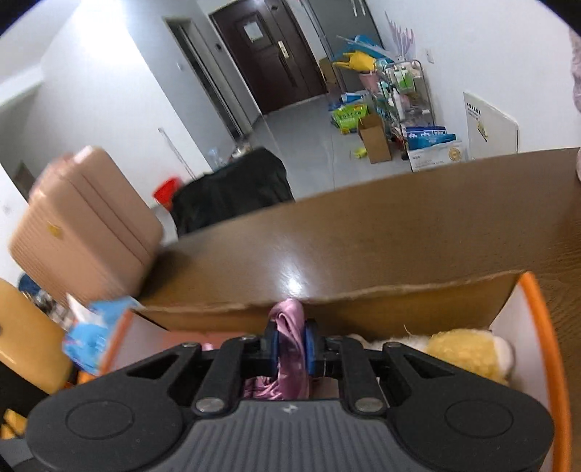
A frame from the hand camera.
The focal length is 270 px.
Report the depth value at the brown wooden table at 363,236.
28.1 centimeters
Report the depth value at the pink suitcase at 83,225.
28.3 centimeters
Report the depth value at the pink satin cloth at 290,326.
13.2 centimeters
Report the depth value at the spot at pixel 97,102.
187.0 centimeters
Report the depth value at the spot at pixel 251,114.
374.9 centimeters
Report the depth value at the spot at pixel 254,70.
347.6 centimeters
